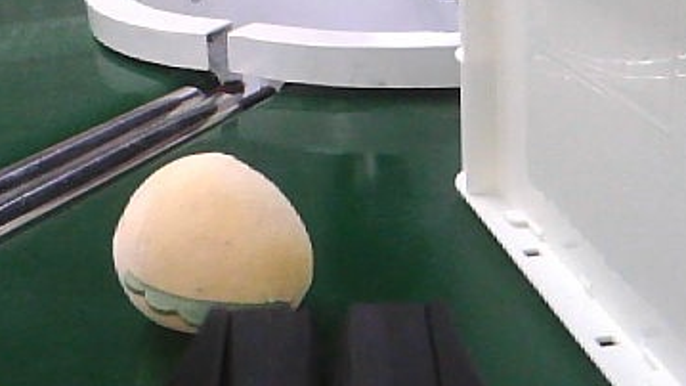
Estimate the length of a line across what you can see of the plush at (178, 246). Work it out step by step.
Physical span ≈ 8.3 cm
Edges: (113, 263), (300, 217)
Span in the image = √((300 - 113)² + (263 - 217)²) = 193 px
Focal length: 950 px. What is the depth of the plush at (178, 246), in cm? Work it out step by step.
Distance from the camera = focal length × physical span / span in the image = 950 × 8.3 / 193 = 40.9 cm
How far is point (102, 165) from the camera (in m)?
0.62
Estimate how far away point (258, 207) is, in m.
0.40
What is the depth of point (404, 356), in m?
0.10
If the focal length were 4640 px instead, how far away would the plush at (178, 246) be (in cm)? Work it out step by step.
Distance from the camera = focal length × physical span / span in the image = 4640 × 8.3 / 193 = 199.5 cm
